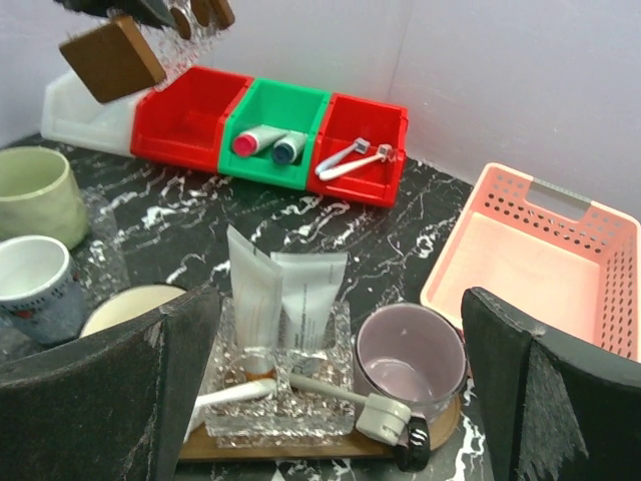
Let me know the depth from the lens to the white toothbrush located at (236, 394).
28.1 centimeters
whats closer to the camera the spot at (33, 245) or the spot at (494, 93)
The spot at (33, 245)
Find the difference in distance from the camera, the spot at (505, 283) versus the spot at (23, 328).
13.9 centimeters
